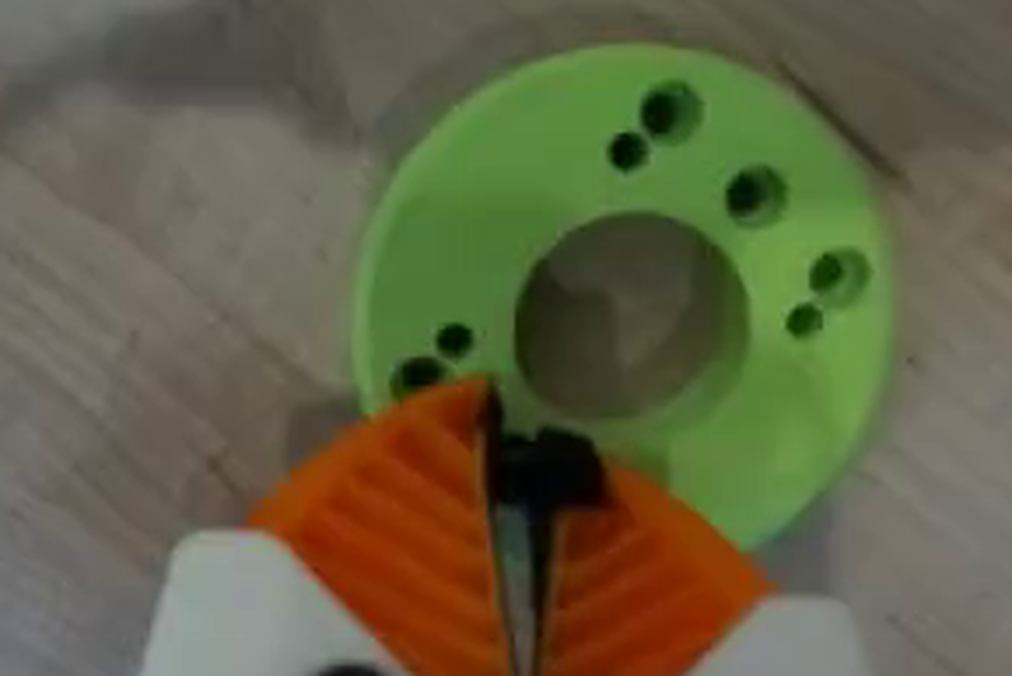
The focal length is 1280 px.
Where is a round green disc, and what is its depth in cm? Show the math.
Position in the image: (621, 131)
Edges: (393, 179), (890, 359)
Span in the image = √((890 − 393)² + (359 − 179)²) = 529 px
Real span ≈ 8.5 cm
Depth = focal length × real span ÷ span in the image = 1280 × 8.5 ÷ 529 = 20.6 cm
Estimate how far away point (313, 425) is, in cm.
22.1
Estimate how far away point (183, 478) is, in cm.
22.1
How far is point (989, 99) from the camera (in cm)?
21.9
